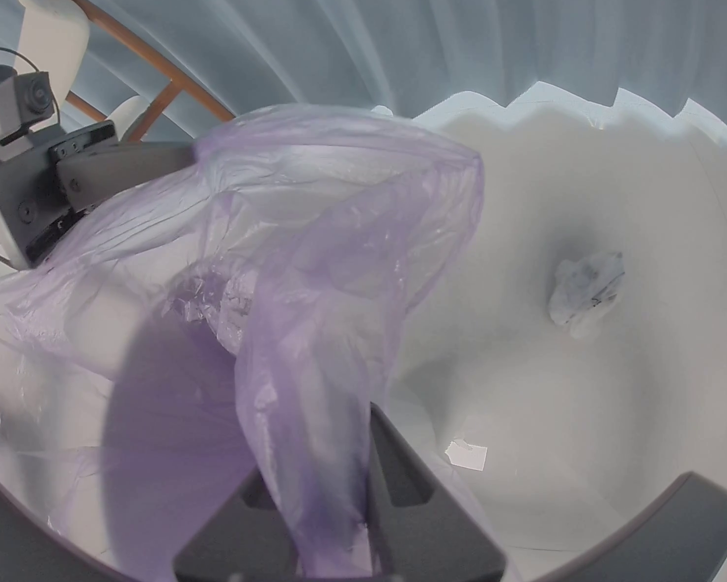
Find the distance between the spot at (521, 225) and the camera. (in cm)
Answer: 37.1 centimeters.
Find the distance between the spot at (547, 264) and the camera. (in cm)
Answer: 33.6 centimeters.
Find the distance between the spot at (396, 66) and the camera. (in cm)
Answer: 38.5 centimeters.
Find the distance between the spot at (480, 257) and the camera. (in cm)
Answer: 38.5 centimeters.
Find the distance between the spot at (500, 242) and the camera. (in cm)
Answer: 37.8 centimeters.
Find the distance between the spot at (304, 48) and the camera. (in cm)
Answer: 38.7 centimeters.
